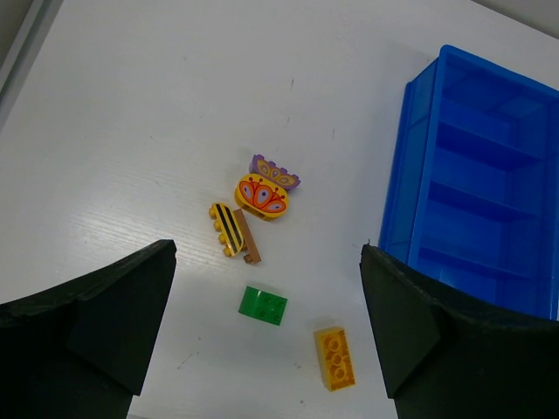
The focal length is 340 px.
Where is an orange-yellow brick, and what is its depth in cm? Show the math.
Location: (334, 356)
Edge pixels: (328, 328), (340, 389)
Size in pixels = √((340 − 328)² + (389 − 328)²) = 62 px
Real size ≈ 6.9 cm
Depth = focal length × real size ÷ size in pixels = 340 × 6.9 ÷ 62 = 37.8 cm
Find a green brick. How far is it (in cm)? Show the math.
Location: (263, 305)
Edge pixels: (242, 299), (283, 312)
Size in pixels = √((283 − 242)² + (312 − 299)²) = 43 px
Real size ≈ 4.9 cm
Depth = focal length × real size ÷ size in pixels = 340 × 4.9 ÷ 43 = 38.7 cm
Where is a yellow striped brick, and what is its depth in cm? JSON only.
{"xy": [225, 229], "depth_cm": 37.7}
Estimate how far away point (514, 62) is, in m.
0.563
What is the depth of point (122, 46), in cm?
41.9
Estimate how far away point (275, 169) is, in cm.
40.2
